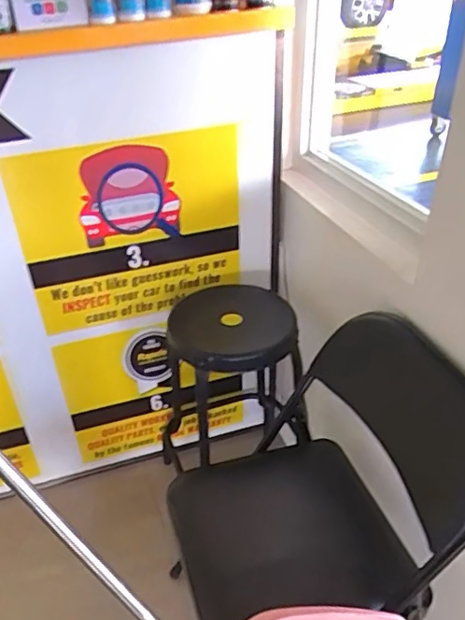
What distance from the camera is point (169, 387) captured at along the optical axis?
152.5 cm

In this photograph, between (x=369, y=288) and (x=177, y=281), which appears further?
(x=177, y=281)

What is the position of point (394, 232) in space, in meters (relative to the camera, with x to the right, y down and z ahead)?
(0.294, -0.139, 1.017)

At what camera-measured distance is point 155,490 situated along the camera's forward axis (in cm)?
153.4

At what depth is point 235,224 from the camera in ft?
4.342

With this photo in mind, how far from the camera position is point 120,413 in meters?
1.546

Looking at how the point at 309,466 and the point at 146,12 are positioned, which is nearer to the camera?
the point at 146,12

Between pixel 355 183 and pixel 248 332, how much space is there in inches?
15.00

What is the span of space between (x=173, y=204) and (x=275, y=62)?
0.361 m

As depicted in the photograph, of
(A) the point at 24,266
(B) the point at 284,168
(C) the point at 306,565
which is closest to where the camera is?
(C) the point at 306,565

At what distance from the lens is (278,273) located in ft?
4.552

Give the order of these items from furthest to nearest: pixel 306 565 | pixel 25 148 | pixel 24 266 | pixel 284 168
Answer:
pixel 284 168, pixel 24 266, pixel 25 148, pixel 306 565

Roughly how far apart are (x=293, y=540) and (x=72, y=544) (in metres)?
0.541

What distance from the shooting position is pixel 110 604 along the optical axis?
50.92 inches

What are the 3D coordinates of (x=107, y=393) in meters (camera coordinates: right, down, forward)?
(-0.350, 0.235, 1.494)

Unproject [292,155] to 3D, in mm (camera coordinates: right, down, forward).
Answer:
(141, -365, 1314)

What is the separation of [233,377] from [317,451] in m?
0.497

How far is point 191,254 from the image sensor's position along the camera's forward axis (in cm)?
132.3

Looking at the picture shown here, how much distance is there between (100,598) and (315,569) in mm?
664

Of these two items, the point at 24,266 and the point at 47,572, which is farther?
the point at 47,572

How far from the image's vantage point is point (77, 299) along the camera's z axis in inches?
50.87

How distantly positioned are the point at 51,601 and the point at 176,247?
0.949 meters

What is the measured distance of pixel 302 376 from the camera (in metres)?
1.160
